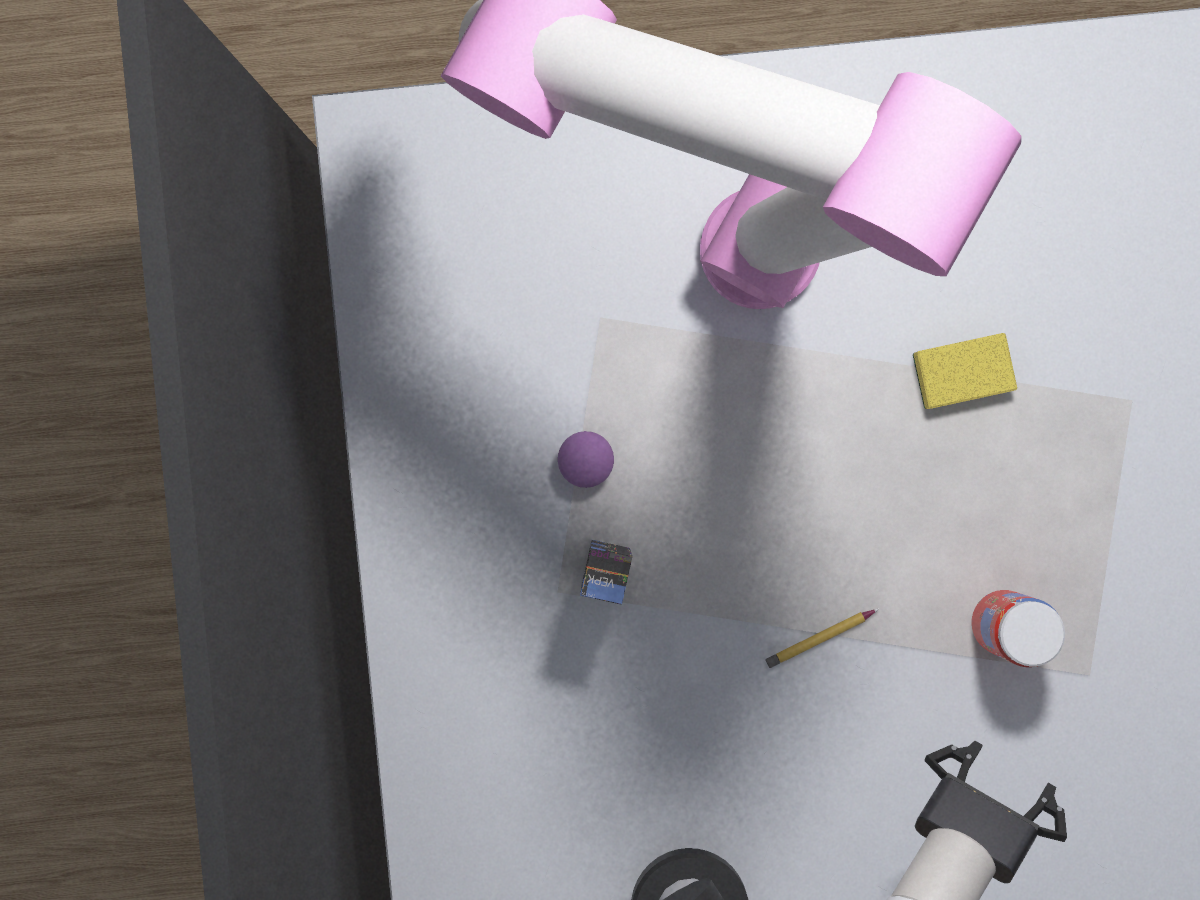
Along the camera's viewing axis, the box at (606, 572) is 195 centimeters out.
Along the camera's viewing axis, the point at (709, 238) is 211 centimeters out.
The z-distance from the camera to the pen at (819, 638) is 213 centimeters.
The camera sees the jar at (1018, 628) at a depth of 199 centimeters.
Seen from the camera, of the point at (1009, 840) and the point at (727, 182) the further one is the point at (727, 182).
